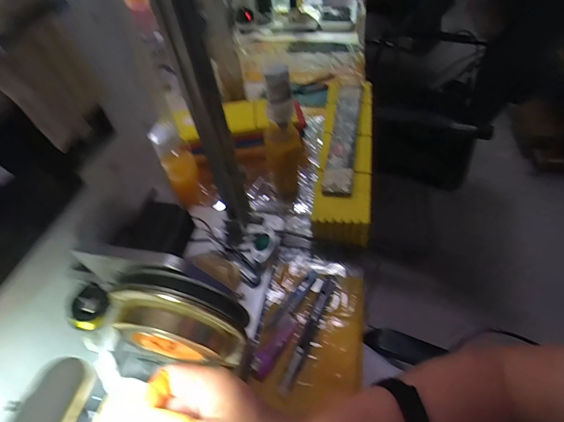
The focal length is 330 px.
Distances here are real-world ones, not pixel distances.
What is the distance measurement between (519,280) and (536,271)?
0.073 m

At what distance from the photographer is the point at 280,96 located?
0.456 m

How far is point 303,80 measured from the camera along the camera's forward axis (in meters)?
0.902

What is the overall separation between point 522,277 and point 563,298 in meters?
0.173

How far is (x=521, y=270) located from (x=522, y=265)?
0.026m

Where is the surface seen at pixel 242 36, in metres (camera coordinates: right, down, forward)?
(-0.123, -0.546, 1.046)

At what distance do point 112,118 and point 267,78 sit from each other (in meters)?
0.204

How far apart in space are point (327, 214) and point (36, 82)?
1.132ft

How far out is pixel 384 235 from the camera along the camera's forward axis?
1.427 meters

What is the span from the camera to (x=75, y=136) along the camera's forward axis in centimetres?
28.2

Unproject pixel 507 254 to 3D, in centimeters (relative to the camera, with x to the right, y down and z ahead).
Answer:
(92.1, 17.8, 136.0)

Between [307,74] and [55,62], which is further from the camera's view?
[307,74]

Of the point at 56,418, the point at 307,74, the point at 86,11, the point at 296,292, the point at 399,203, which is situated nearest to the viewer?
the point at 56,418

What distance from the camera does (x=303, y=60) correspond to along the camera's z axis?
0.926m

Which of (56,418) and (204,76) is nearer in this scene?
(56,418)

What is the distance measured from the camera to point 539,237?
1309mm

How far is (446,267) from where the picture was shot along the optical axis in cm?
144.2

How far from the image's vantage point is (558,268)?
4.411 ft

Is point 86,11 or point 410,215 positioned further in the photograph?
point 410,215

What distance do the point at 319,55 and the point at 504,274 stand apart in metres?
1.189

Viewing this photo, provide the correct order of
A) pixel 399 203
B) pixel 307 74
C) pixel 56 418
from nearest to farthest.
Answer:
pixel 56 418
pixel 307 74
pixel 399 203

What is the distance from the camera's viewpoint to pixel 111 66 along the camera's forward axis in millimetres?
317

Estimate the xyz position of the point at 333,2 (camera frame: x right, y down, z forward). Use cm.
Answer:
(17.8, -71.9, 115.0)
